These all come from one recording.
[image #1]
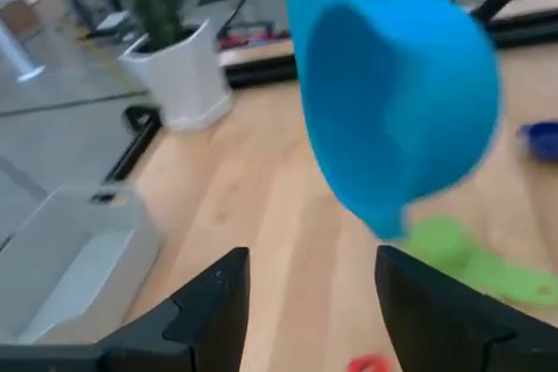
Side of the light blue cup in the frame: right.
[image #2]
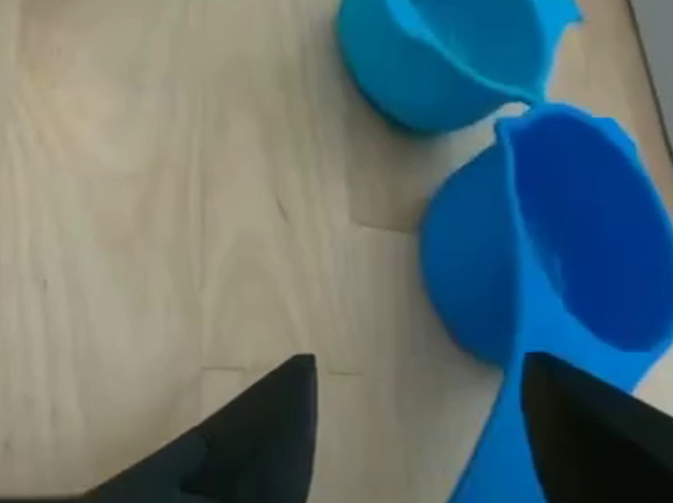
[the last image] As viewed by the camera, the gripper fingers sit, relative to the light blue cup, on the left.
